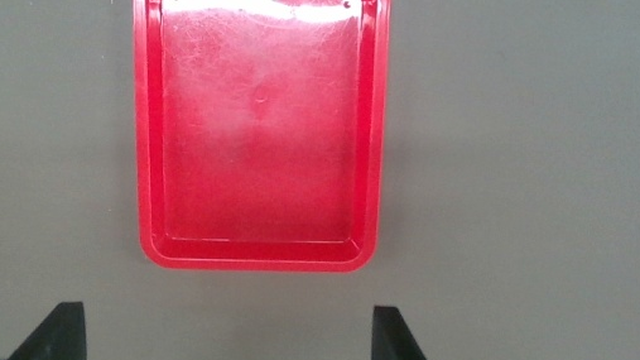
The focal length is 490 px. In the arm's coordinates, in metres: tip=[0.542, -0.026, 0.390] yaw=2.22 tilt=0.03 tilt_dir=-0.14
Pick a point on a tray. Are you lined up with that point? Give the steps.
Tray: at (260, 118)
Spot straight below the gripper: (261, 142)
Error right in the image ≈ 0.000 m
Error up in the image ≈ 0.028 m
Image right, in the arm's axes = (cos(yaw), sin(yaw)) = (cos(2.22), sin(2.22)) = (-0.605, 0.797)
Image up, in the arm's axes = (-sin(yaw), cos(yaw)) = (-0.797, -0.605)
Move = error right × image right + error up × image up = 0.000 × (-0.605, 0.797) + 0.028 × (-0.797, -0.605) = (-0.022, -0.017) m
Goal = tip + move = (0.542, -0.026) + (-0.022, -0.017) = (0.520, -0.043) m
Distance to move = √((-0.022)² + (-0.017)²) = 0.028 m
Lined up (within 0.02 m)? 0.028 ≥ 0.02, so no
